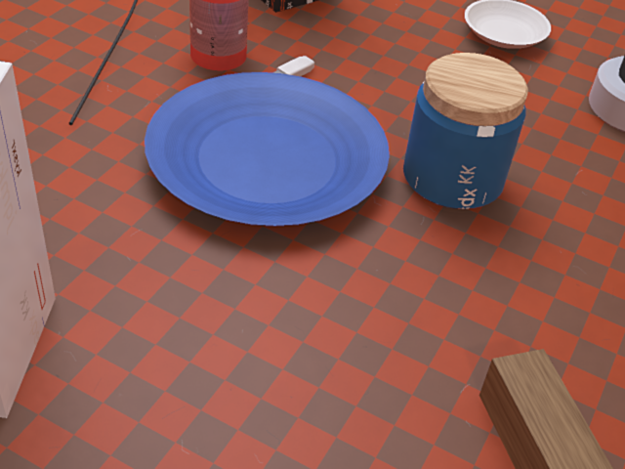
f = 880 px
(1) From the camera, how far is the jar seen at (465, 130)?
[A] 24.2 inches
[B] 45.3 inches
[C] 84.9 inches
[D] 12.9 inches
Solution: [A]
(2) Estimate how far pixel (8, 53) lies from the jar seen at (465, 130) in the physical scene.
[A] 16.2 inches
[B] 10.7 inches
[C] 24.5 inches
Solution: [A]
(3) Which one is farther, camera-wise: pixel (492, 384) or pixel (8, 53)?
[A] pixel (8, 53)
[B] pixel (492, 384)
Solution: [A]
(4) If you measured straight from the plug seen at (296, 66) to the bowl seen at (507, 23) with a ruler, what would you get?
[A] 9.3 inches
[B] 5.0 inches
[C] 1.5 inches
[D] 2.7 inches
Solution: [A]
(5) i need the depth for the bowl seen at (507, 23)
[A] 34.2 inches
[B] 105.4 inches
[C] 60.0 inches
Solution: [A]
